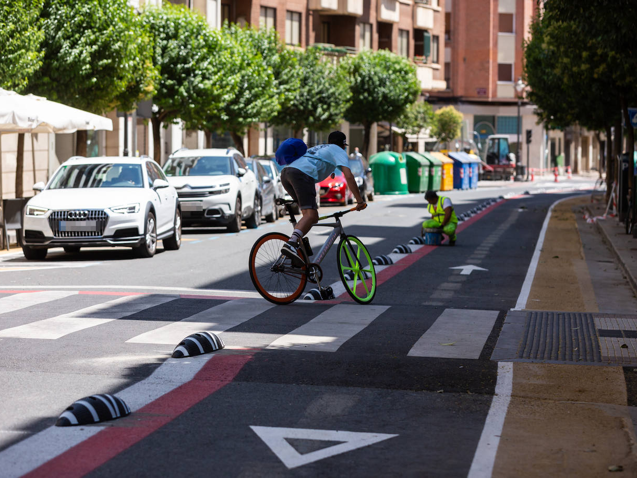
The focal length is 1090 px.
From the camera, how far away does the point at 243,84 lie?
38.8 meters

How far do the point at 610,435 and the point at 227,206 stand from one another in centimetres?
1746

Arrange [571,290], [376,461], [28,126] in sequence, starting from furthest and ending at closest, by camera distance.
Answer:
[28,126]
[571,290]
[376,461]

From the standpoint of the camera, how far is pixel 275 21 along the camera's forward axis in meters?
56.5

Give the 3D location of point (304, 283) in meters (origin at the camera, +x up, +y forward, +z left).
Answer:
(-0.45, 10.99, 0.14)

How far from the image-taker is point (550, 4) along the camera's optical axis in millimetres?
16609

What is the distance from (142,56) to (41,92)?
3717 millimetres

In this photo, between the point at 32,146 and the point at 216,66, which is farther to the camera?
the point at 216,66

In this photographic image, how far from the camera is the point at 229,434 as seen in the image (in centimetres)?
561

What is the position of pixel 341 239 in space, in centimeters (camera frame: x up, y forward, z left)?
(0, 1115, -23)

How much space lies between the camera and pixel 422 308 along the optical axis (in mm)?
10906

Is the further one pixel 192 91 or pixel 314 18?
pixel 314 18

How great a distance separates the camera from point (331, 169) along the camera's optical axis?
34.8 ft

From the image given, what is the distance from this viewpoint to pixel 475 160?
57842 mm

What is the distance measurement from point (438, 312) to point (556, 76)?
87.8 feet

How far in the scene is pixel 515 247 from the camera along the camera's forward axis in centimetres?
2022

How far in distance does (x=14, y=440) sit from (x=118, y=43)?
19677 mm

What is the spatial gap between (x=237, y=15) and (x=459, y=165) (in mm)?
13551

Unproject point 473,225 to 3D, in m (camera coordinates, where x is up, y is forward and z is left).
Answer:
(0.34, 26.67, -3.78)

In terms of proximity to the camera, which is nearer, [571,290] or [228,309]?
[228,309]

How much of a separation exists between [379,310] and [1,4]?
40.1 ft

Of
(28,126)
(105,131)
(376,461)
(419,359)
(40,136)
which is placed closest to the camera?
(376,461)

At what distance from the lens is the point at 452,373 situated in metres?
7.34
